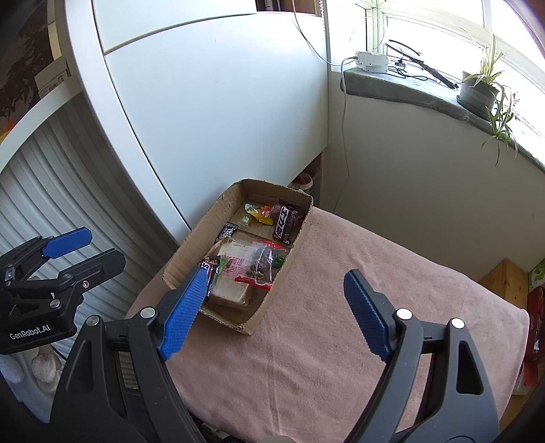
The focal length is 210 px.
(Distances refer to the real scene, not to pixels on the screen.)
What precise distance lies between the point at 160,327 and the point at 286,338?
26.2cm

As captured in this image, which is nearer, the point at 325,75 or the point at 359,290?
the point at 359,290

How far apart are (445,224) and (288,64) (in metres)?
0.781

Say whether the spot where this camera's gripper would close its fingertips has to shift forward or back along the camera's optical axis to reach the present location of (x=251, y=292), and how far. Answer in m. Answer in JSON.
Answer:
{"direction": "forward", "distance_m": 0.179}

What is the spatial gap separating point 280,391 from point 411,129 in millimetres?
739

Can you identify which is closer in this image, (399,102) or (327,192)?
(399,102)

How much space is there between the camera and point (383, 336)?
64 millimetres

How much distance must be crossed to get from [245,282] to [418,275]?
30.4 centimetres

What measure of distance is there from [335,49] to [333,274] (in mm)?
703

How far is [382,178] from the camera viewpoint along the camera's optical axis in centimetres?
71.2

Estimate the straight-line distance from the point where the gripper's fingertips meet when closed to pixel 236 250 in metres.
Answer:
0.218

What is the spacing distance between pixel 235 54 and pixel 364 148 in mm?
553

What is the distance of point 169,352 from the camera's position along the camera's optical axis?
0.061 meters

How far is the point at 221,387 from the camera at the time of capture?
22.6cm

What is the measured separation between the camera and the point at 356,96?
580 mm

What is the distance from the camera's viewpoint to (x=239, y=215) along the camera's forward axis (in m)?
0.440

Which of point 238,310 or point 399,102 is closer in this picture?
point 238,310

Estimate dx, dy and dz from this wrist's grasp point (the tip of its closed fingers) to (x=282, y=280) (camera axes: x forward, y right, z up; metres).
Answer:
(0.210, 0.014, -0.073)

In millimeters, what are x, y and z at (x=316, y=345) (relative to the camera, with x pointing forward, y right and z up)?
(265, 64, -195)

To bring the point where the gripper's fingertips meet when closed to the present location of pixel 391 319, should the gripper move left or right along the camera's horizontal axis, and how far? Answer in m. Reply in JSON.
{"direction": "right", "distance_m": 0.047}

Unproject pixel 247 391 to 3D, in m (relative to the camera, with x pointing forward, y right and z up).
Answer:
(0.222, -0.037, -0.257)

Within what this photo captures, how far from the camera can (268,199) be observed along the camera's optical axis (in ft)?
1.444

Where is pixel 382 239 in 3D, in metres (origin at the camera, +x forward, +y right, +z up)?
(0.366, 0.210, -0.048)

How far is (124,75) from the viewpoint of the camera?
0.184 metres

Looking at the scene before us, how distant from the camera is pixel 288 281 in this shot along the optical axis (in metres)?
0.341

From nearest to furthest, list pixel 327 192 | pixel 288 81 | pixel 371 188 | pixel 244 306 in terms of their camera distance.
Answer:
pixel 244 306, pixel 288 81, pixel 371 188, pixel 327 192

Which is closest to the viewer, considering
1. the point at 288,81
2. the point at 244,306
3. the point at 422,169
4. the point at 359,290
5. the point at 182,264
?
the point at 359,290
